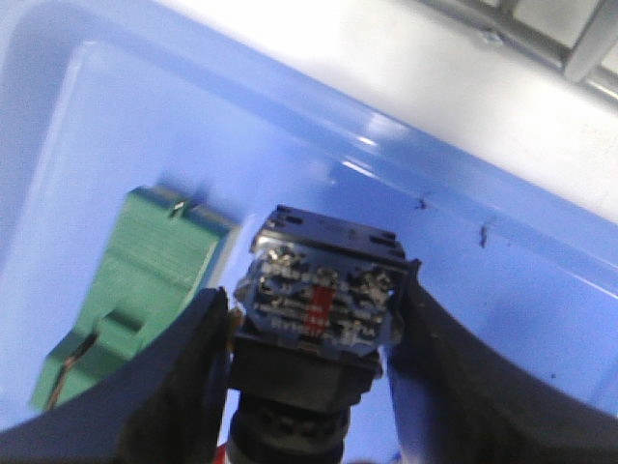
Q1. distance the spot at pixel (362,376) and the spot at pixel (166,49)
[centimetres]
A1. 15cm

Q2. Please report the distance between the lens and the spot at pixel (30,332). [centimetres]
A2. 24cm

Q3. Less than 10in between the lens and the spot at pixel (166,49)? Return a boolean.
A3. true

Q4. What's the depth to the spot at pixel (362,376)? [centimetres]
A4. 11cm

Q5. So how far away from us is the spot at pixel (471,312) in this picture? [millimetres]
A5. 210mm

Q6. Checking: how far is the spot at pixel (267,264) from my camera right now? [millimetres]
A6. 108mm

